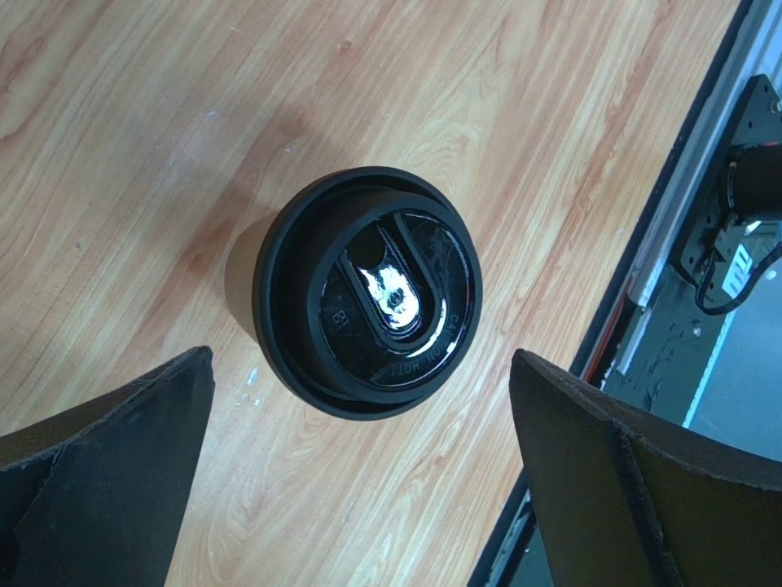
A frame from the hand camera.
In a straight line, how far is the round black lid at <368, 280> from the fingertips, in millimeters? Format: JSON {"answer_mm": 32}
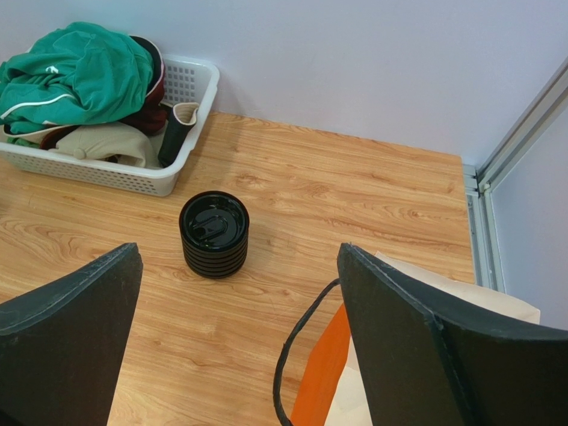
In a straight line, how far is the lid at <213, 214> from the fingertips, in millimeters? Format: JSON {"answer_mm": 378}
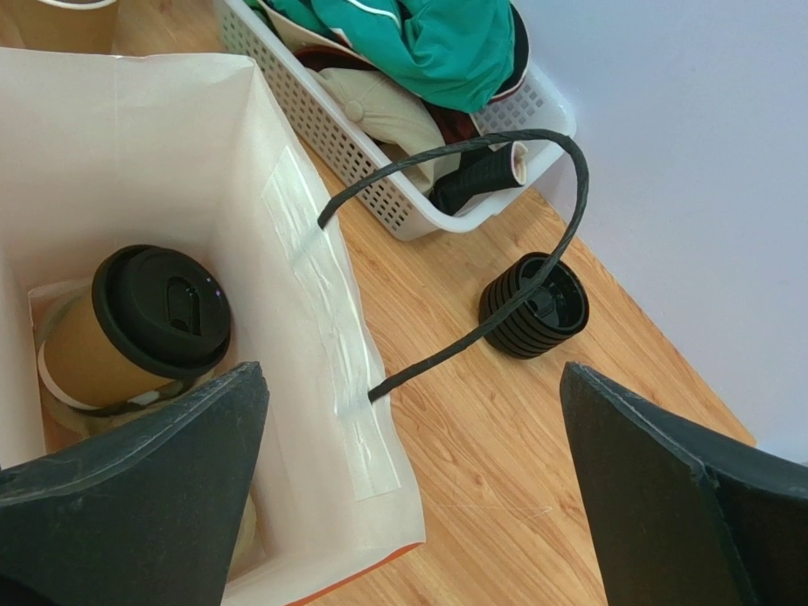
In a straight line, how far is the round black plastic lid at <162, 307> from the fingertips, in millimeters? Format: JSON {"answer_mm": 231}
